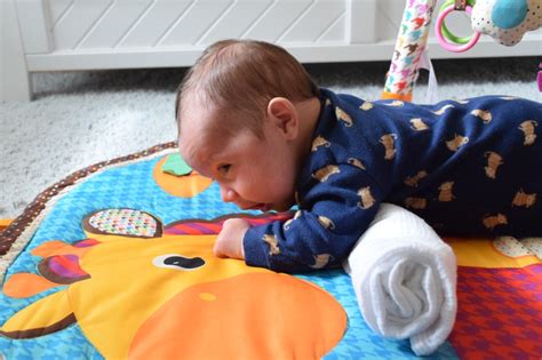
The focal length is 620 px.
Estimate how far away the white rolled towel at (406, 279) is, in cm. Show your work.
Opposite edges: (350, 252), (454, 321)
Actual span: about 11.5 cm
Span in the image = sqrt((454 - 350)^2 + (321 - 252)^2) = 125 px
Distance = focal length * actual span / span in the image = 620 * 11.5 / 125 = 57.0 cm
